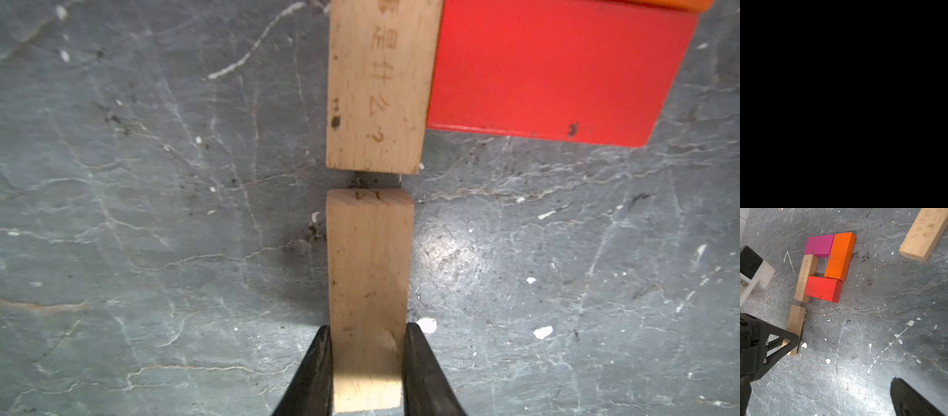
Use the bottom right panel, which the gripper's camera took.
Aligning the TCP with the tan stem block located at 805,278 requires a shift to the left.
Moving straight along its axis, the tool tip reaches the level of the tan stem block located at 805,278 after 0.172 metres.
